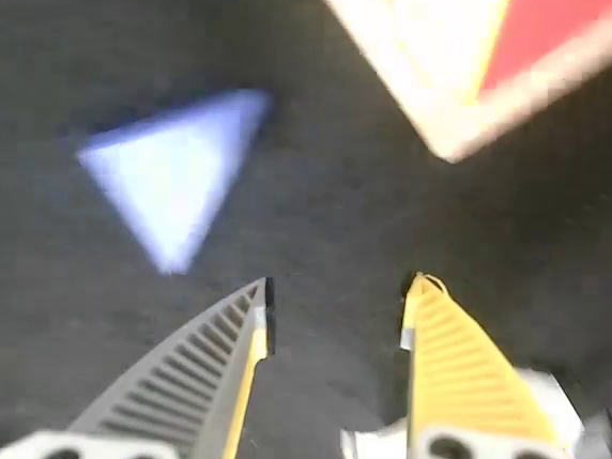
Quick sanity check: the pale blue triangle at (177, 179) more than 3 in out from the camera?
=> yep
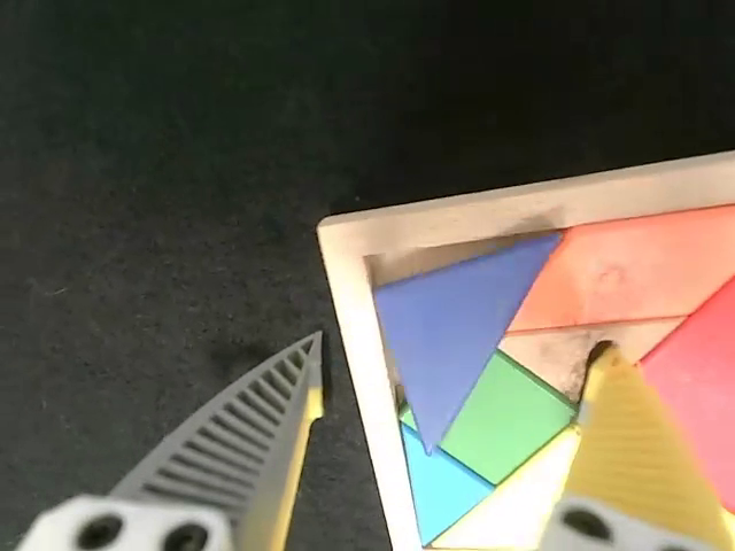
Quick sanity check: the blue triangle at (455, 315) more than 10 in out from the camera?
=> nope
